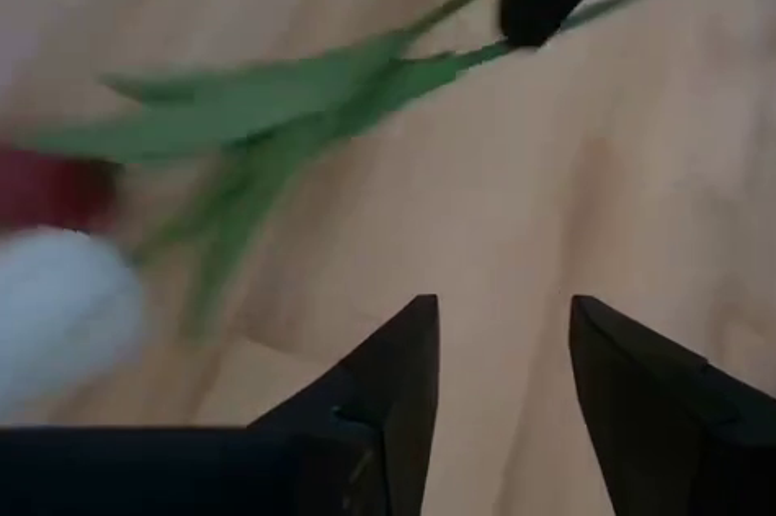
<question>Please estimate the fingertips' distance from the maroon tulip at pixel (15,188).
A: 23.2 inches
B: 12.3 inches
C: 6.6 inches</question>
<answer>C</answer>
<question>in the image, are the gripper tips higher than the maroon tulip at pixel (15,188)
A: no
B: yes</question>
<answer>A</answer>
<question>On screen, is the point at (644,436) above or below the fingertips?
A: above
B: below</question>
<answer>B</answer>
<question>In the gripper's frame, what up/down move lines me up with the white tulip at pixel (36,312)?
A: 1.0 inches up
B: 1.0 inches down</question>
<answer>B</answer>
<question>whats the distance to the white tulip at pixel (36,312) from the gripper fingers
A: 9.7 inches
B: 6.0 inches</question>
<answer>B</answer>
